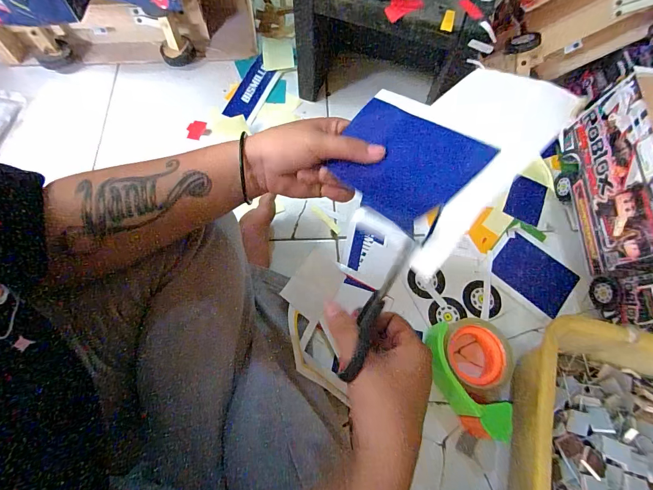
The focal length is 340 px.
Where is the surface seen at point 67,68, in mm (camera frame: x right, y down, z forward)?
(-480, -328, 626)

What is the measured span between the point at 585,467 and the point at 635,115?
431 mm

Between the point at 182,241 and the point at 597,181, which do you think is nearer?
the point at 182,241

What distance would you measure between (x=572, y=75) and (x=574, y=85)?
1.7 cm

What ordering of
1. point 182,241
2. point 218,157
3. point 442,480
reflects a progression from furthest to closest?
point 442,480
point 182,241
point 218,157

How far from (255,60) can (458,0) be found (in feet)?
1.257

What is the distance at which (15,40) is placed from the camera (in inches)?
25.32

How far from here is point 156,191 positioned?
0.280 metres

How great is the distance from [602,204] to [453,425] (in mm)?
373

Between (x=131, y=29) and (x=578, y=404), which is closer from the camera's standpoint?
(x=578, y=404)

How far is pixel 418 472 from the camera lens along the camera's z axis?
0.426 metres

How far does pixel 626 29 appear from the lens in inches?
21.39

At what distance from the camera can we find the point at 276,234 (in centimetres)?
54.1

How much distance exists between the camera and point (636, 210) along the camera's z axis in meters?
0.430

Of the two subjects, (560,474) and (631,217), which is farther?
(631,217)

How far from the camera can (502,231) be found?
0.561 m

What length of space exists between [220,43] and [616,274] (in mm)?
785

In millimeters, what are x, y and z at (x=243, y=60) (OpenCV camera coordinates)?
(-164, -366, 668)

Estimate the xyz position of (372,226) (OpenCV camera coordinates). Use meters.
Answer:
(0.076, -0.031, 0.552)

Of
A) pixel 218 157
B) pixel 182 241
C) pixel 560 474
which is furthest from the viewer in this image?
pixel 560 474

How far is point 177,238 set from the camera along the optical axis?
312 mm

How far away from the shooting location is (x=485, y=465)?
0.427 m

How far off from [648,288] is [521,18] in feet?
1.627
